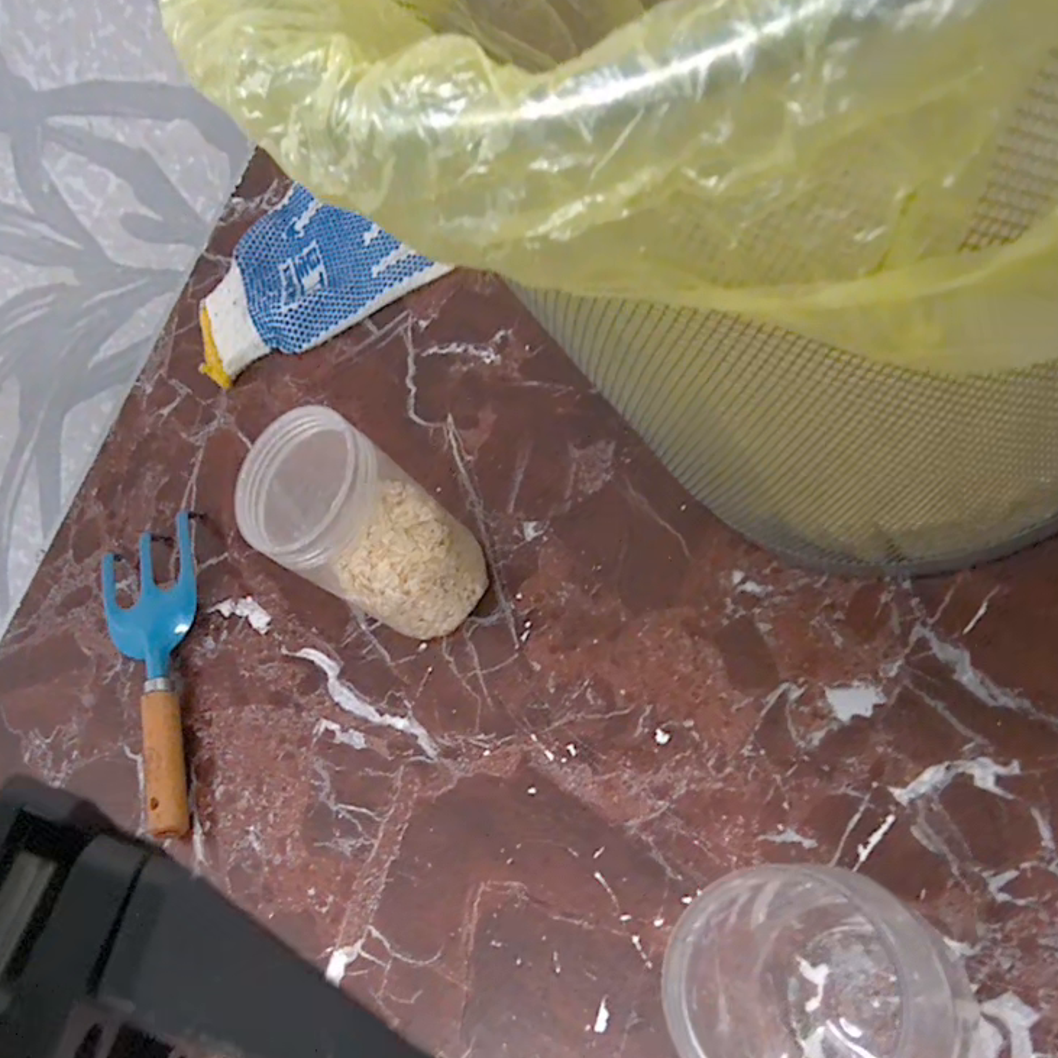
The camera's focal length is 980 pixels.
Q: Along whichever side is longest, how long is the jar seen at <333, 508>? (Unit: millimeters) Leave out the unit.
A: 126
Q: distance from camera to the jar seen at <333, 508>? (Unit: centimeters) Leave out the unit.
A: 44
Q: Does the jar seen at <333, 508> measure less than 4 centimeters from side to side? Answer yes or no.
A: No.
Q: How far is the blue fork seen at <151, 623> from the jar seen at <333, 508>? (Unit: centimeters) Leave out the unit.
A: 21
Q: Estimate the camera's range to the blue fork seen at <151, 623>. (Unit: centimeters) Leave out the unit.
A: 60
